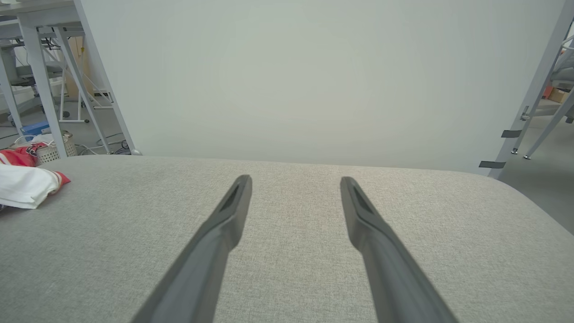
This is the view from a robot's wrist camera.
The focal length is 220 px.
nearer to lens (the spot at (249, 61) / the spot at (529, 289)) = The spot at (529, 289)
nearer to lens (the spot at (126, 209) / the spot at (452, 288)) = The spot at (452, 288)
nearer to lens (the spot at (521, 250) / the spot at (487, 30)) = The spot at (521, 250)
